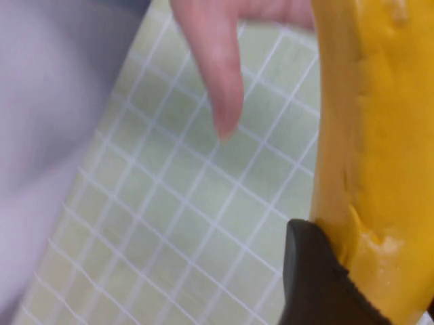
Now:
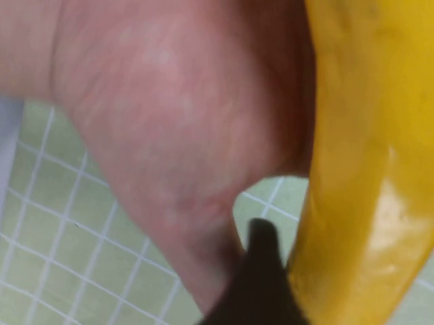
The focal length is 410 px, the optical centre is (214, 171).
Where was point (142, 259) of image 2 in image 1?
[186, 204]
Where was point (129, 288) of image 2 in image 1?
[169, 228]
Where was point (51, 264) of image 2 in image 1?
[112, 199]
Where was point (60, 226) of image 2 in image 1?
[128, 168]
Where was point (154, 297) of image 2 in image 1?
[189, 239]
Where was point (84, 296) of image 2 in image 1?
[131, 231]
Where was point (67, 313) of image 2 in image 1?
[114, 244]
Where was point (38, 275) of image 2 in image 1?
[100, 207]
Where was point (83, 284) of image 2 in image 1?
[133, 220]
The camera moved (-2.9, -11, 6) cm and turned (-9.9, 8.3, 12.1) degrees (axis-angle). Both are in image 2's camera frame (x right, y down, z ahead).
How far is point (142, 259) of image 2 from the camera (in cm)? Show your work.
In image 1: (186, 204)
Lens distortion: small
Corrected for the turn = (186, 204) rotated by (9.9, -8.3, -12.1) degrees = (126, 145)
Disparity in y = 145 - 259 = -114 px
Pixels from centre = 145 - 171 = -26 px
Depth = (focal length * move down - pixels from centre * move ahead) / disparity = (410 * (-11) - (-26) * 6) / (-114) = (-4510 - (-156)) / (-114) = -4354 / (-114) = 38.2 cm
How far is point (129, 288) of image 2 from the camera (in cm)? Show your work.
In image 1: (169, 228)
Lens distortion: small
Corrected for the turn = (169, 228) rotated by (9.9, -8.3, -12.1) degrees = (114, 172)
Disparity in y = 172 - 288 = -116 px
Pixels from centre = 172 - 171 = 1 px
Depth = (focal length * move down - pixels from centre * move ahead) / disparity = (410 * (-11) - 1 * 6) / (-116) = (-4510 - 6) / (-116) = -4516 / (-116) = 38.9 cm
